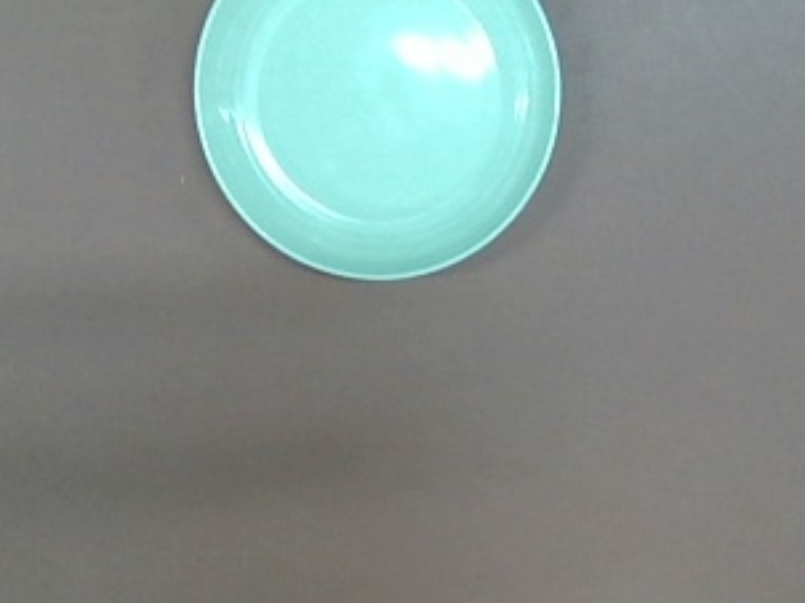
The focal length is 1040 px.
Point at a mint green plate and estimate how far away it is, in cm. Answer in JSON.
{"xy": [379, 65], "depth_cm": 57.4}
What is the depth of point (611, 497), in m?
0.629
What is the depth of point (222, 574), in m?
0.650
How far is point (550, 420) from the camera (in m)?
0.619
